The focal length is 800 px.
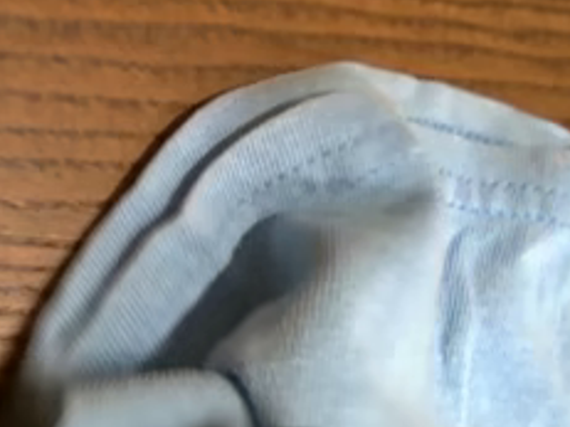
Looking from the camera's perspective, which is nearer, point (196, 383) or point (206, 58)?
point (196, 383)

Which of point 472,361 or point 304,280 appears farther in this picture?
point 472,361

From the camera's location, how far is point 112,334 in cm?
11.2

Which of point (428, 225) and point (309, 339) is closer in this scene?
point (309, 339)

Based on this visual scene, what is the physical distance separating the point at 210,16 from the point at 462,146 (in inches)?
2.20

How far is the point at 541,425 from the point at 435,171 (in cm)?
5.3

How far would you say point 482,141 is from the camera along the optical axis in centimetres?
16.6

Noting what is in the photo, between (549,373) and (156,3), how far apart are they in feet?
0.334

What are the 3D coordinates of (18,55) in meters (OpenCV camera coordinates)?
(-0.039, -0.023, 0.113)

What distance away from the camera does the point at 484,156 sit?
165mm

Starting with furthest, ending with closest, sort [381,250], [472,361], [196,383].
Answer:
[472,361] → [381,250] → [196,383]

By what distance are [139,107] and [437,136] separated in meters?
0.061

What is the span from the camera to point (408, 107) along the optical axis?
6.19 inches

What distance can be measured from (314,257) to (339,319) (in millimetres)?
10

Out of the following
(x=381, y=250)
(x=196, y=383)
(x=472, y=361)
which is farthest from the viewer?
(x=472, y=361)

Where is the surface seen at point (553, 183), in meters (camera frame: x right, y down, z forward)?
(0.052, -0.006, 0.174)

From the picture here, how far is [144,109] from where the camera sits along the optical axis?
126 mm

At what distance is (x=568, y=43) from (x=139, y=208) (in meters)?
0.130

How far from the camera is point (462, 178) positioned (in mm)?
160

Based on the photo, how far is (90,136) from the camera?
0.391 ft

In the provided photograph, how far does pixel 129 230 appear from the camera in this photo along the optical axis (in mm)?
118

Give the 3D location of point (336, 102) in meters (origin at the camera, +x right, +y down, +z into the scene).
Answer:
(0.008, -0.019, 0.139)

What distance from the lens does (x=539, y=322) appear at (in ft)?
0.544
